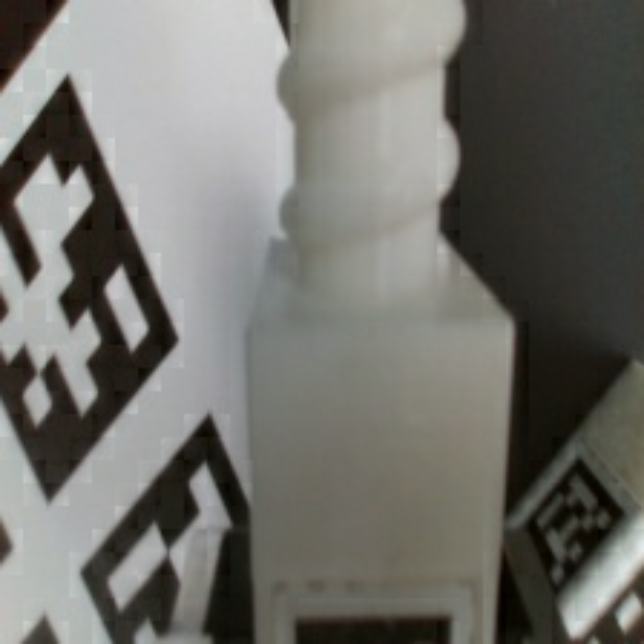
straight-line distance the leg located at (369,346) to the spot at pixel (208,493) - 3.4 in
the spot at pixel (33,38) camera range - 4.6 in
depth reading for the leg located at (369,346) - 2.2 in
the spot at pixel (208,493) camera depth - 5.1 in
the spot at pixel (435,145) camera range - 2.4 in
